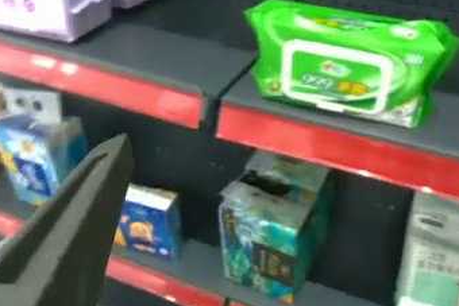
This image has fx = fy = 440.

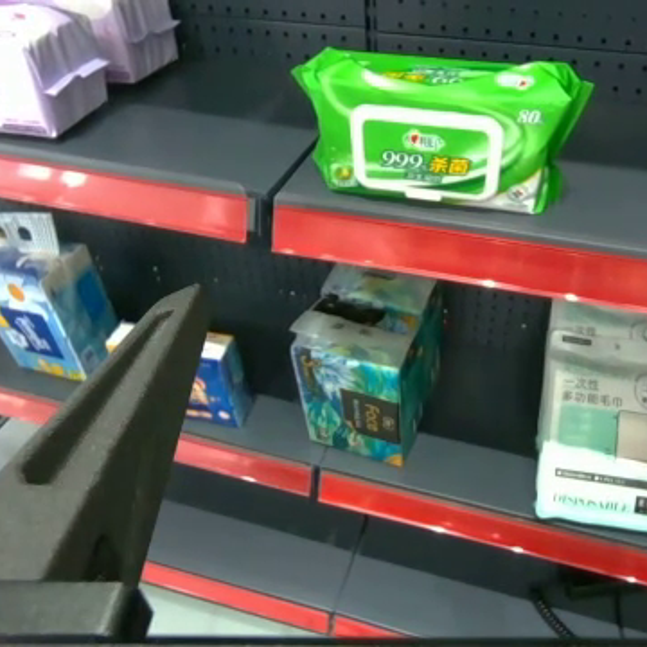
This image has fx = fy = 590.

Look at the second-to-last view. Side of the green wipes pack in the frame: right.
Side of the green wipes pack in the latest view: right.
